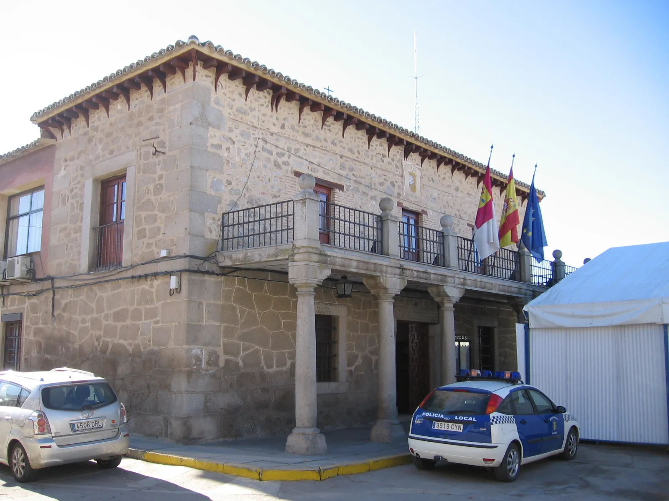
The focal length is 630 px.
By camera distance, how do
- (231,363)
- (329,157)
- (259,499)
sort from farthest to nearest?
1. (329,157)
2. (231,363)
3. (259,499)

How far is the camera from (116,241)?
12.7 meters

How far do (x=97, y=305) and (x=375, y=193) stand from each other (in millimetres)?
6584

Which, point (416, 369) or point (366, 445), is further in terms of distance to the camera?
point (416, 369)

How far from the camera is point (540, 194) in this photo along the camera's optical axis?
2155cm

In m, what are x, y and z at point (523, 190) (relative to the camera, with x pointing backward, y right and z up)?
(-20.28, 6.06, 1.92)

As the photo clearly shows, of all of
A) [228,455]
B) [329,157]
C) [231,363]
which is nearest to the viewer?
[228,455]

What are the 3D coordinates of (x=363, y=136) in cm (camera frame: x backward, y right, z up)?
(-1475, 67, 266)

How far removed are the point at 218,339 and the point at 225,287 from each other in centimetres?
94

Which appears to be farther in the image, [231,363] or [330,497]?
[231,363]

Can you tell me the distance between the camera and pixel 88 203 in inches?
518

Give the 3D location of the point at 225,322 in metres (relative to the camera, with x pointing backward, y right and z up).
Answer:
(-11.29, -1.94, -1.28)

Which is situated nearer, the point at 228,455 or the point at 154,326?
the point at 228,455

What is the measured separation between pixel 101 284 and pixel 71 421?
15.8 ft

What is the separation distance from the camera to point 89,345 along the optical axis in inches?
502

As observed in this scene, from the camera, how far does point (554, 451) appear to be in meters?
9.41

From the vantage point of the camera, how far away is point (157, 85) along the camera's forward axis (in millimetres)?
12109

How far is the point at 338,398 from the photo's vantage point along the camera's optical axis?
13328mm

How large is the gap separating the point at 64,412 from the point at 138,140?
5978mm

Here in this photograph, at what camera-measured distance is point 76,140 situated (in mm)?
13898

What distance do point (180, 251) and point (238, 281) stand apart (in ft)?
3.98

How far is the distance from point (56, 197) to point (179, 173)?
14.6 feet

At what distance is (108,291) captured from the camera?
12422 millimetres
